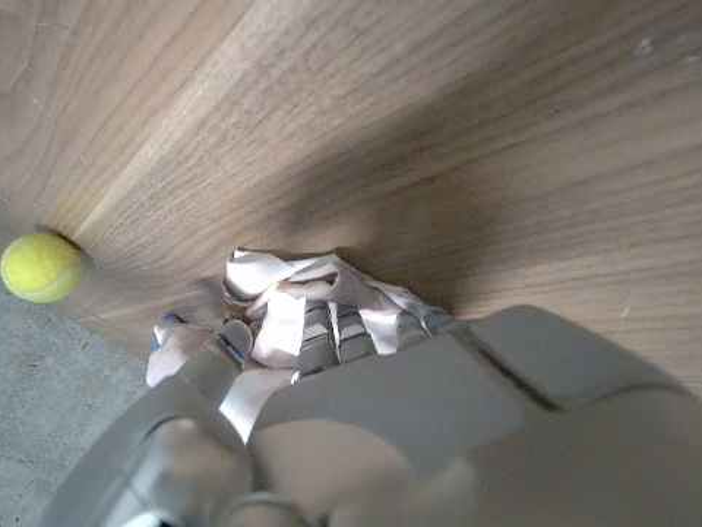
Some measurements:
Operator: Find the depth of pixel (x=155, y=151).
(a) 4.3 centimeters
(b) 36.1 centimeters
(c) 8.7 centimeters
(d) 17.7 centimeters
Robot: (d)
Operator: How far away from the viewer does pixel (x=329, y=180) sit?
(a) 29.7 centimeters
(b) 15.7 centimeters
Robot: (b)
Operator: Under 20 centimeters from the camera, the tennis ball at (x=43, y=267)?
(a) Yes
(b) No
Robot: (b)
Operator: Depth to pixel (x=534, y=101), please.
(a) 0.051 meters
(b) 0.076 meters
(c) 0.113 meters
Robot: (c)
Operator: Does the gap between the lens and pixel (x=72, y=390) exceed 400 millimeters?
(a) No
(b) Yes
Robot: (b)
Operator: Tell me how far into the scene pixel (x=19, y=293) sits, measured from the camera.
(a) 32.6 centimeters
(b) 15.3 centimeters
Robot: (a)
